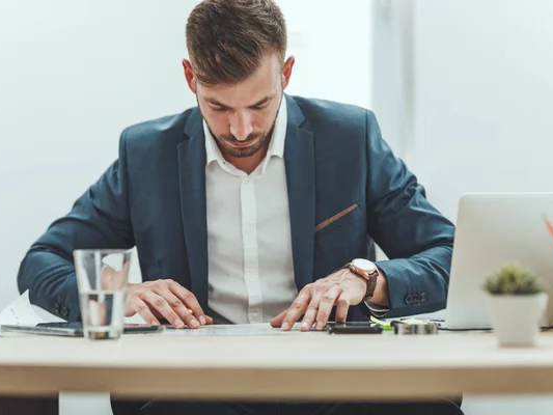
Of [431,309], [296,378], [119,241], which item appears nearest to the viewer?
[296,378]

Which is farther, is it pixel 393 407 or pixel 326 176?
pixel 326 176

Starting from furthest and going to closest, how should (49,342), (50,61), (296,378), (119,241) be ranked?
(50,61) > (119,241) > (49,342) > (296,378)

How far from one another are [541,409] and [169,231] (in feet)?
4.06

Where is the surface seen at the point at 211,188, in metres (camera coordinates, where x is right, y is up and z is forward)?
(-0.17, 0.05, 2.14)

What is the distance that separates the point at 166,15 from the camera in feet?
8.55

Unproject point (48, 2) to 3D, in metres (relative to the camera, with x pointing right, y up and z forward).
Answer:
(-0.72, 0.65, 2.61)

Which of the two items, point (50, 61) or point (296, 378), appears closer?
point (296, 378)

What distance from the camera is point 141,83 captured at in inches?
102

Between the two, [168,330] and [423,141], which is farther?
[423,141]

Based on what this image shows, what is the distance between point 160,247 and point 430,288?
0.72 meters

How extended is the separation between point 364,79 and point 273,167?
71 centimetres

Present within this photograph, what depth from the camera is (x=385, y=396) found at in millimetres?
816

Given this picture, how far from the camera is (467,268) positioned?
1306 millimetres

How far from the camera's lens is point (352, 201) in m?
2.10

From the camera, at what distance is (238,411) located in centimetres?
162

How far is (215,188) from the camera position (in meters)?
2.14

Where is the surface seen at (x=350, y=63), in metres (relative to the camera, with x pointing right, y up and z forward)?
(0.24, 0.47, 2.71)

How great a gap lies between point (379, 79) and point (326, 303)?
135cm

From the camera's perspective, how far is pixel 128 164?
7.12ft

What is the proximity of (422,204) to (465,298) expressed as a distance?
765 millimetres

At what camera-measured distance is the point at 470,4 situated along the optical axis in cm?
253

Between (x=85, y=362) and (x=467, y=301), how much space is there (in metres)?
0.69
